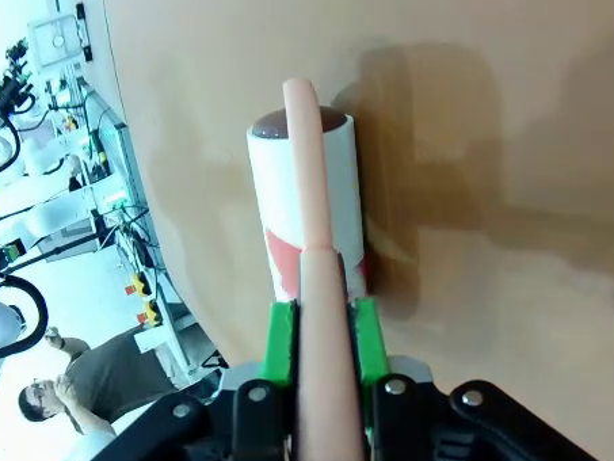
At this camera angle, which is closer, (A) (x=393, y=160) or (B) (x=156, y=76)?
(A) (x=393, y=160)

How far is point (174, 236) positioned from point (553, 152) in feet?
1.882

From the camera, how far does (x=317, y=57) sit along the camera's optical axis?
226mm

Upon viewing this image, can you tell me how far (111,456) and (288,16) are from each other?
8.47 inches

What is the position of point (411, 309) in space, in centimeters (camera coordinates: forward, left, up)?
(23.5, -5.1, -3.9)

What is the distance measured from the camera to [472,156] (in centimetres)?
16.8

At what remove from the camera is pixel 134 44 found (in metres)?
0.508

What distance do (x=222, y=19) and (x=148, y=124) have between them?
0.299m

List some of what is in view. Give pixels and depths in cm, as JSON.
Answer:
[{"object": "handle", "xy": [320, 400], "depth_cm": 11.4}, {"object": "drum", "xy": [275, 186], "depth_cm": 18.9}]

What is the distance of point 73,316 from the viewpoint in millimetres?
4123

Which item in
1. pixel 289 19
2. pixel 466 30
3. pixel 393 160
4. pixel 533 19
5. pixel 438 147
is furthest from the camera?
pixel 289 19

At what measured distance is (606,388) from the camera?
145 mm

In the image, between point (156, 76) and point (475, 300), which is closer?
point (475, 300)

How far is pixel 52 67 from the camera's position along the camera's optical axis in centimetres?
174.1

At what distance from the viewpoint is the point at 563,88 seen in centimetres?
12.6

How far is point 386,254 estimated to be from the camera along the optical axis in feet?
0.773

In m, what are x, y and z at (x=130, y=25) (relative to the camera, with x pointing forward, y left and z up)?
(0.504, 0.203, 0.232)

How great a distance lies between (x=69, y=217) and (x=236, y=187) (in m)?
1.500
